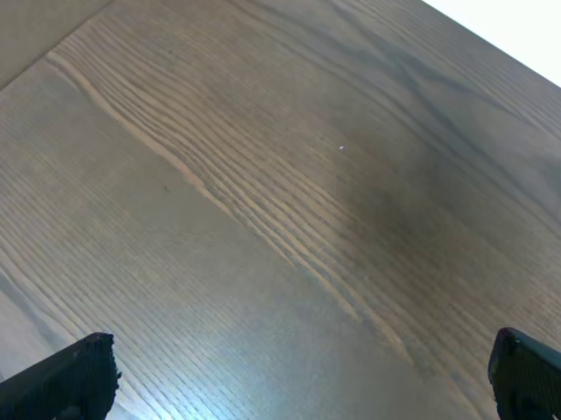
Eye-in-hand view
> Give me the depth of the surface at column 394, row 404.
34.2 cm.
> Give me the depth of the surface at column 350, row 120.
42.9 cm.
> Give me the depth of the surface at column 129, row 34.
46.2 cm.
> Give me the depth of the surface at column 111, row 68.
44.8 cm.
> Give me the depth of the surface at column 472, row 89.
44.1 cm.
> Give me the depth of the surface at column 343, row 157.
41.5 cm.
